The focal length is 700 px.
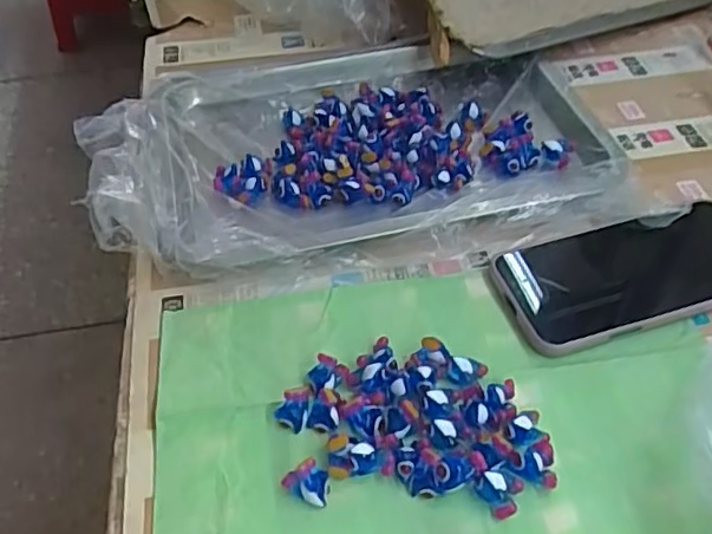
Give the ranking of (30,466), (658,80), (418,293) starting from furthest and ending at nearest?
(30,466) > (658,80) > (418,293)

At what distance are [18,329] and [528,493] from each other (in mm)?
1339

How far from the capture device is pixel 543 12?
61.4 centimetres

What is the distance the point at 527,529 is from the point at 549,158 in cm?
27.0

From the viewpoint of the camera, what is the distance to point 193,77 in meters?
0.548

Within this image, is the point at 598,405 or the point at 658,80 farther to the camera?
the point at 658,80

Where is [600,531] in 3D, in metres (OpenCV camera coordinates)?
(0.114, 0.123, 0.323)

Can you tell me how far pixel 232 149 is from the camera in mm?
518

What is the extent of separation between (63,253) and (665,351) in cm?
136.2

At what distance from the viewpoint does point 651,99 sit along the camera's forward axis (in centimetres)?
56.0

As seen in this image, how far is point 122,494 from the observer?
336 millimetres

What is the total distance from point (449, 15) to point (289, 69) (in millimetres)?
134

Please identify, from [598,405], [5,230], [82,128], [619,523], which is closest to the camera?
[619,523]

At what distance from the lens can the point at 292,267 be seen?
0.421 meters

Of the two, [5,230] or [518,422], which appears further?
[5,230]

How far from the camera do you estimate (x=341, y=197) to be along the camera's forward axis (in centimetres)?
46.7

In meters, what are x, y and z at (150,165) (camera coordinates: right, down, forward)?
(-0.131, -0.064, 0.442)

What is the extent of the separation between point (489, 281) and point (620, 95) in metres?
0.247

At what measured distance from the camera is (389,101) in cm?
54.0

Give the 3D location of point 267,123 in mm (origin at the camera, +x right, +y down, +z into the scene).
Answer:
(-68, -110, 535)

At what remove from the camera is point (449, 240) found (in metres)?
0.431

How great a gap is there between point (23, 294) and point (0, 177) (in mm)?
409

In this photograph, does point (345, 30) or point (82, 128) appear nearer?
point (82, 128)
